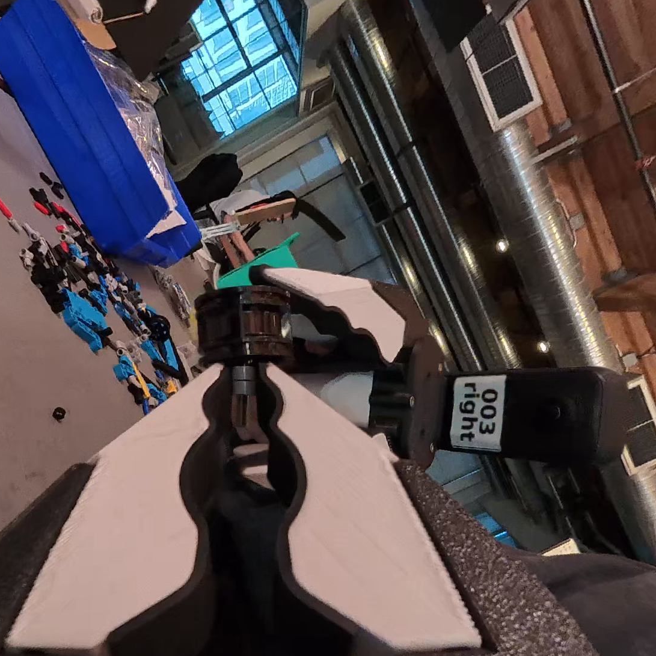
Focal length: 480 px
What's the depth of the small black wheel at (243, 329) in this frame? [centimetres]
Depth: 13.9 cm.
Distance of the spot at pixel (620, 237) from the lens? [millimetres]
Roughly 4422 mm from the viewpoint.
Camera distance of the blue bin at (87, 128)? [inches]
Depth: 22.2 in.
